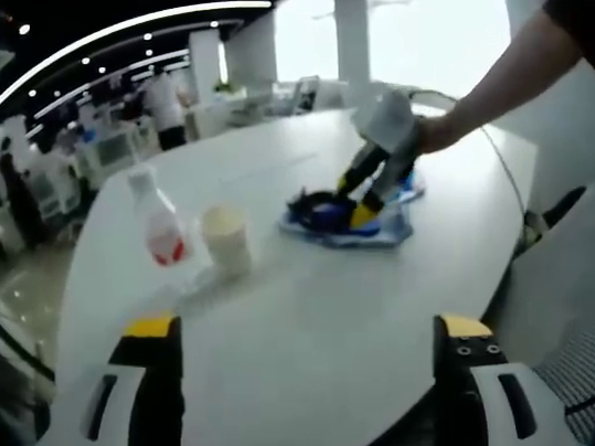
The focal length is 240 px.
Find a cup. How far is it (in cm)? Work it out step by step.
Pixel: (222, 221)
Opposite edges: (219, 205), (231, 276)
Span in pixels = sqrt((231 - 219)^2 + (276 - 205)^2) = 72 px
Physical span ≈ 9.8 cm
Depth = focal length * physical span / span in pixels = 240 * 9.8 / 72 = 32.7 cm
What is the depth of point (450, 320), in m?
0.089
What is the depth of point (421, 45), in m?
1.761
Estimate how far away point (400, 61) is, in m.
2.074
